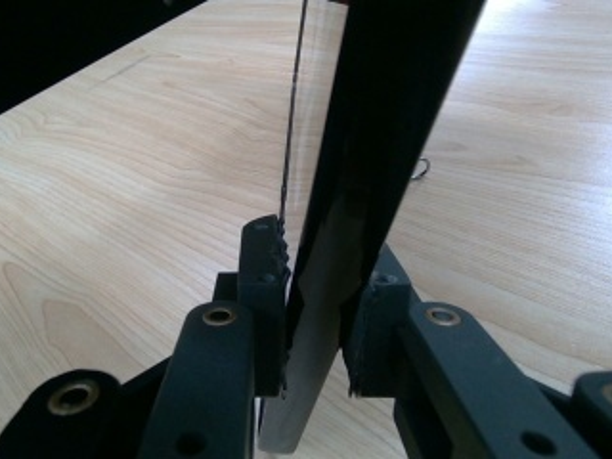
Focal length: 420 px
Is the distance from the camera to pixel <60, 207> greater than the distance to pixel <90, 261>? (yes/no)
=> Yes.
Is the distance from the camera to pixel <127, 148> greater than the distance to pixel <199, 282>? (yes/no)
=> Yes.
Is the distance from the camera to pixel <517, 167> greater than the distance to pixel <513, 272>? (yes/no)
=> Yes.
